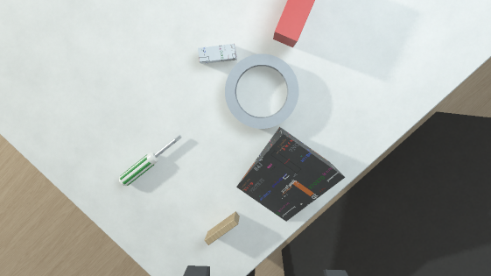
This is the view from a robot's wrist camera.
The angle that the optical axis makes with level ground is 82 degrees.
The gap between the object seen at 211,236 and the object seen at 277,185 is 3.3 centimeters.
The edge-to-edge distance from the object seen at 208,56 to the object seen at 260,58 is 0.7 centimeters.
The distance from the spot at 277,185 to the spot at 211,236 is 12.7 centimeters.
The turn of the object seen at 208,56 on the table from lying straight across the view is 6 degrees.
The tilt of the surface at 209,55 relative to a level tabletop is 0 degrees.
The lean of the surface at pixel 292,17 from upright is 90 degrees.
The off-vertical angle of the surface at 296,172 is 54 degrees.
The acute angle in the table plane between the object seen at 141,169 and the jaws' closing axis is 39 degrees.
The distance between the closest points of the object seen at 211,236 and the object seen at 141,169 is 13.5 centimeters.
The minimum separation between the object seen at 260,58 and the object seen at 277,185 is 0.6 centimeters.
